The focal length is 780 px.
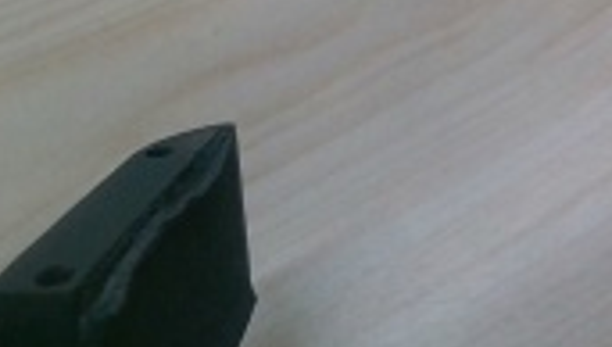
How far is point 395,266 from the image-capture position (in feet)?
0.41

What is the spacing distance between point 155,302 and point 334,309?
51 millimetres

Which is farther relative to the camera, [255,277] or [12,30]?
[12,30]

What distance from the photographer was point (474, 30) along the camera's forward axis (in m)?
0.14

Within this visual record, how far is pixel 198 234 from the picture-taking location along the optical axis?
8.4cm

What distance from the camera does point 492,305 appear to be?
119 mm

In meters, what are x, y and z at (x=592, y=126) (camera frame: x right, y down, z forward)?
(0.050, -0.008, 0.131)

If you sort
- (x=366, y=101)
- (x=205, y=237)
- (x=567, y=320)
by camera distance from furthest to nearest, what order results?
(x=366, y=101), (x=567, y=320), (x=205, y=237)

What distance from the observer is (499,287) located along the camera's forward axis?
0.394ft

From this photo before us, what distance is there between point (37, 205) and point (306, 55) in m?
0.05

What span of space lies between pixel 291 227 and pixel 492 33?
5.2 centimetres

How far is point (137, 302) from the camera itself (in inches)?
2.83

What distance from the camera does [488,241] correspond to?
124 millimetres

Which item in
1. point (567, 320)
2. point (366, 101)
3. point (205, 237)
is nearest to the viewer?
point (205, 237)

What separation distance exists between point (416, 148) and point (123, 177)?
0.06 meters

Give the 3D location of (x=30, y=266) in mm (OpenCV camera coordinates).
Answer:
(-22, 8, 70)

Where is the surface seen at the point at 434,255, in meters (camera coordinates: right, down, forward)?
(0.021, 0.013, 0.124)

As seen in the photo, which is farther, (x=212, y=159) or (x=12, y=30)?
(x=12, y=30)

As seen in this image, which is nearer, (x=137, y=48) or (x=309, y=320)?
(x=309, y=320)

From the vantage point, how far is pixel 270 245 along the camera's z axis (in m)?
0.13

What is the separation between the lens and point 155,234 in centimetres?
7.6

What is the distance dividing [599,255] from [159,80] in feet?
0.27
